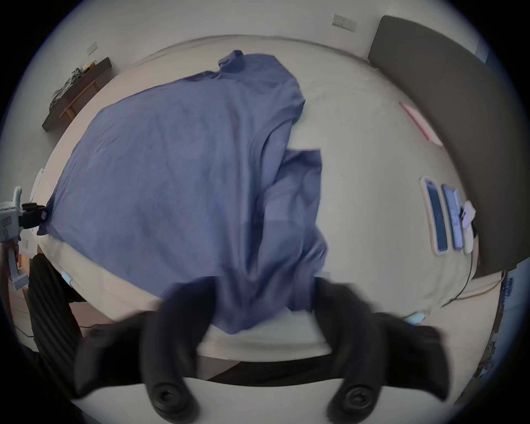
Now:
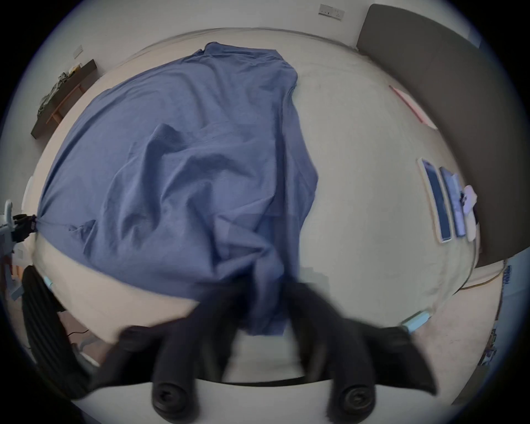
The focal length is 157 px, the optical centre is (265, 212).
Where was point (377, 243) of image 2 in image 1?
[381, 252]
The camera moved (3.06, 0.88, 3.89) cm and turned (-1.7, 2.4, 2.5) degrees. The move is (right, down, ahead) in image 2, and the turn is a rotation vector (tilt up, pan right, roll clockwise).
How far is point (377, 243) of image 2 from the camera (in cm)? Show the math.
Match in image 1: (381, 252)
Lens distortion: too large to triangulate
Depth by eye: about 14.4 cm
